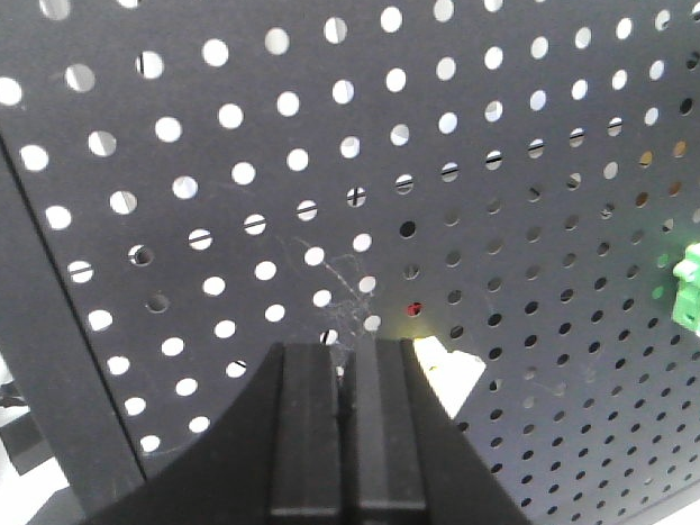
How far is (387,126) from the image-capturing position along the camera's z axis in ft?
0.523

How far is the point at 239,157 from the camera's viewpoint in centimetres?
15.0

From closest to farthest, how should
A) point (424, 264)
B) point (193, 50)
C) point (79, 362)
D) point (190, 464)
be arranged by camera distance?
point (190, 464) → point (193, 50) → point (79, 362) → point (424, 264)

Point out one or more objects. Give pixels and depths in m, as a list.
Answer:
- cream switch (452,371): 0.198 m
- pegboard (500,162): 0.178 m

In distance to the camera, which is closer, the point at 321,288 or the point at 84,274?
the point at 84,274

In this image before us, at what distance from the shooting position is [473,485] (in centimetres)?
7.4

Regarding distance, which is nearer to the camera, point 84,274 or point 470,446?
point 470,446

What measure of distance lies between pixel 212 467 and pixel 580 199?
165mm

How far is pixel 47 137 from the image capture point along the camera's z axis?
133mm

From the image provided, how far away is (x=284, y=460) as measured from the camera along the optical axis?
77 millimetres

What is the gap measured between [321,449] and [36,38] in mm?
111

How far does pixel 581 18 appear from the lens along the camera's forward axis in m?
0.166

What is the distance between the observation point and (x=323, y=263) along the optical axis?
172 mm

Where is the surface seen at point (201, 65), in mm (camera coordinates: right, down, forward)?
(-37, -49, 138)

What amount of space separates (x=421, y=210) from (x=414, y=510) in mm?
116

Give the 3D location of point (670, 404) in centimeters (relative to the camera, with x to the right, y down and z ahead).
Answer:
(15.4, 6.8, 27.6)

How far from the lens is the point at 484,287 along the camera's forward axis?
19.8 centimetres

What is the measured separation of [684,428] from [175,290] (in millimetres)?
267
